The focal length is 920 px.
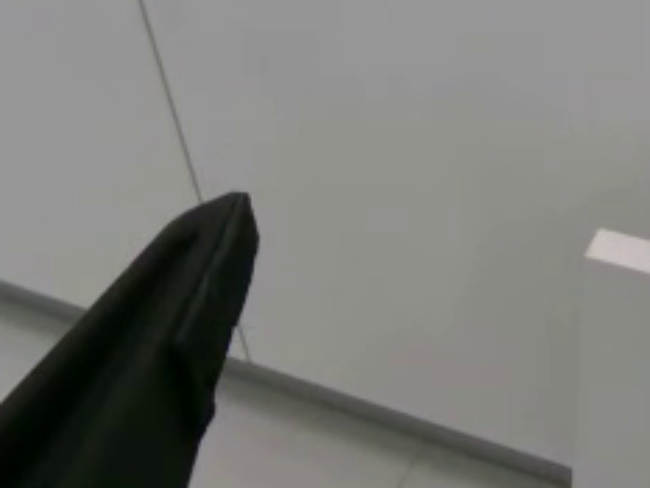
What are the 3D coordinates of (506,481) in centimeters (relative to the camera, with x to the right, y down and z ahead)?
(16.9, 22.4, 83.9)

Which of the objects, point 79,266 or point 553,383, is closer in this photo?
point 553,383

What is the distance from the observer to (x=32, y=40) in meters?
0.760

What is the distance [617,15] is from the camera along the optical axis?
1.586 feet

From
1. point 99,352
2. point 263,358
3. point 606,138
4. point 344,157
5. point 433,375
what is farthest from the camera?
point 263,358

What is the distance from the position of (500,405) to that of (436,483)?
0.161 meters

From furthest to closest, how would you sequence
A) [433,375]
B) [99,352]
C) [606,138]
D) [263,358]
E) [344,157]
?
1. [263,358]
2. [433,375]
3. [344,157]
4. [606,138]
5. [99,352]

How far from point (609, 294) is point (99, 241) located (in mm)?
612

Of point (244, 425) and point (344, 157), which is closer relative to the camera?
point (344, 157)

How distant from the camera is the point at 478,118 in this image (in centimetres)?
57.6

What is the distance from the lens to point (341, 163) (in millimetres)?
662

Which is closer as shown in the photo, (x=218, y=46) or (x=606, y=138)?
(x=606, y=138)

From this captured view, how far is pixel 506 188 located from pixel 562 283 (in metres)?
0.083

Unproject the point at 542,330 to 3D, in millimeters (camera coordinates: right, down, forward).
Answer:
(159, 64, 654)

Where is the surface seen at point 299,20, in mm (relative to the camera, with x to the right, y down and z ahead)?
(-13, -142, 608)

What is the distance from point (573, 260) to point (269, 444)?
43.0cm

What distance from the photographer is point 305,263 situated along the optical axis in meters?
0.751

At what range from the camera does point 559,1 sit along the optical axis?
0.499 metres

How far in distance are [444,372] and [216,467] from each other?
0.291 meters

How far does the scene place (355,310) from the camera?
752mm

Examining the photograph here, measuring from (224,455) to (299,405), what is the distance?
3.37 inches

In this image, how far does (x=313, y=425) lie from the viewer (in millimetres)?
927

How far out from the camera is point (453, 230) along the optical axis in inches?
25.32
